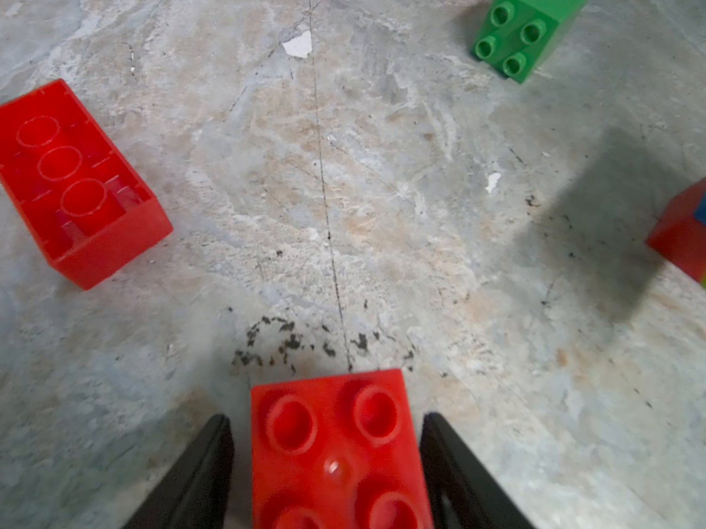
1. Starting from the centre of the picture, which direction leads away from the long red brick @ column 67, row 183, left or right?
right
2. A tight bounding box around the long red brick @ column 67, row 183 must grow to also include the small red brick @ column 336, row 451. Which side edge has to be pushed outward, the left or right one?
right
